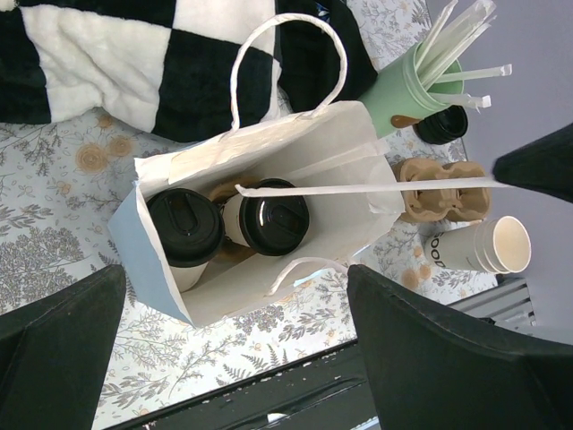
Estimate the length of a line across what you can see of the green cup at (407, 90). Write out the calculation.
Physical size ≈ 9.9 cm
Endpoints: (388, 65), (426, 116)
Size in the image = √((426 − 388)² + (116 − 65)²) = 64 px
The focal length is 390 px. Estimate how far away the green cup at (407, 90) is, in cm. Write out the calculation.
Depth = focal length × physical size ÷ size in the image = 390 × 9.9 ÷ 64 = 60.3 cm
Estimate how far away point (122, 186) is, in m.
0.517
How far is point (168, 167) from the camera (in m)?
0.291
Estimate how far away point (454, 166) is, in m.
0.682
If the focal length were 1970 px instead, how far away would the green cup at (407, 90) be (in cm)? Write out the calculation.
Depth = focal length × physical size ÷ size in the image = 1970 × 9.9 ÷ 64 = 304.7 cm
